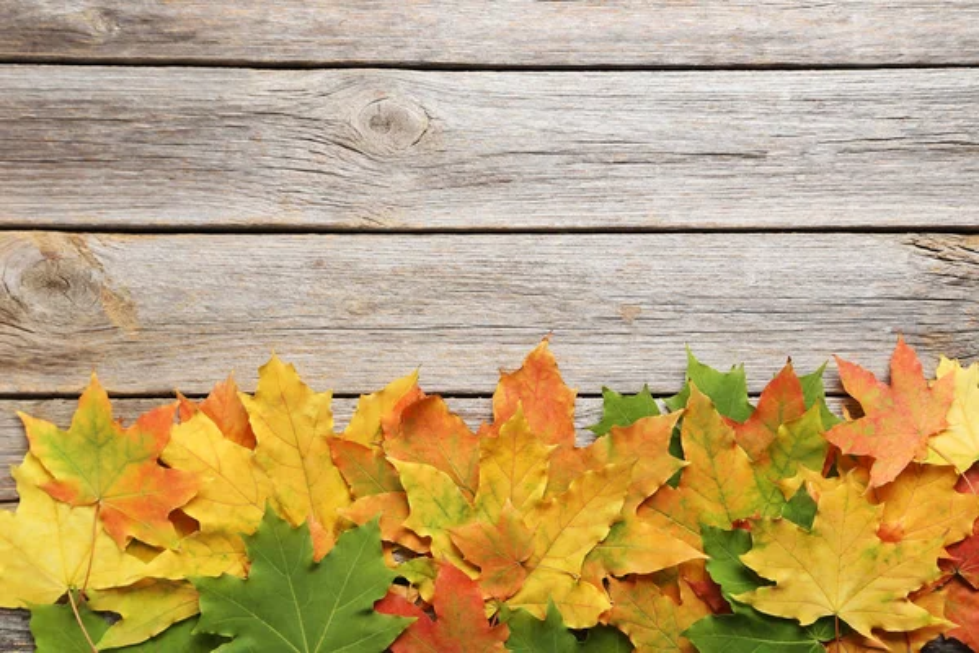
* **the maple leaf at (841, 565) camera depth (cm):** 76
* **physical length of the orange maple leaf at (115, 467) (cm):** 13
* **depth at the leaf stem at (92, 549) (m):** 0.78
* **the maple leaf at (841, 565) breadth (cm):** 12
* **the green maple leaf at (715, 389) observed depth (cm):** 81
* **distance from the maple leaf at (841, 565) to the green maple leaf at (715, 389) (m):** 0.14
